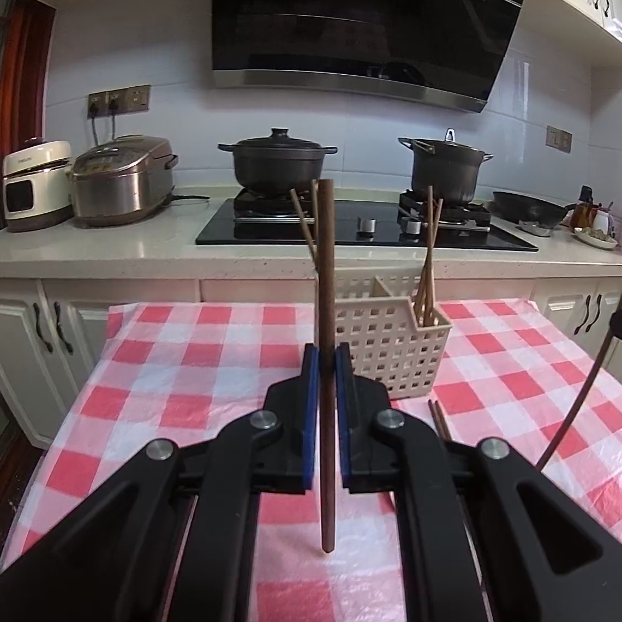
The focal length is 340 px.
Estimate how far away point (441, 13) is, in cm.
72.6
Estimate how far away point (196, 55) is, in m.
0.892
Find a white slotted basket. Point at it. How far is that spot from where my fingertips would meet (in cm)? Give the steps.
Where the fingertips would meet: at (326, 359), depth ≈ 13.1 cm
White slotted basket: at (396, 352), depth ≈ 36.1 cm
Ahead = object depth − fingertip depth = 36.1 − 13.1 = 23.0 cm
Right of the fingertips ≈ 7.7 cm
Down from the fingertips ≈ 5.4 cm
Distance = √(ahead² + right² + down²) = √(23.0² + 7.7² + 5.4²) = 24.8 cm
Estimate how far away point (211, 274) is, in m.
0.561
